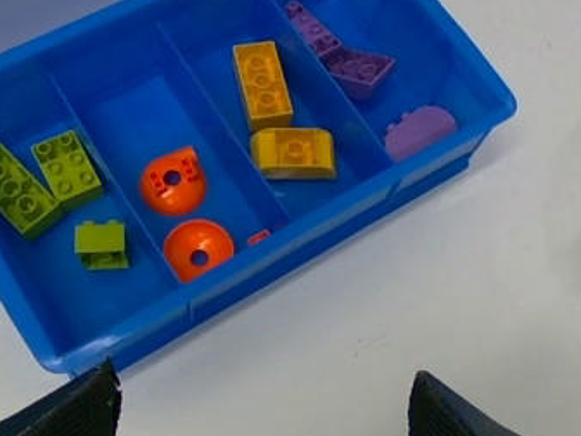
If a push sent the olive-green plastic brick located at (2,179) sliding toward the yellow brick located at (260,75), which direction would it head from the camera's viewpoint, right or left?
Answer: Right
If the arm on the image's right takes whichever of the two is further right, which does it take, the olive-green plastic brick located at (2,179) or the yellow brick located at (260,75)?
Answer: The yellow brick
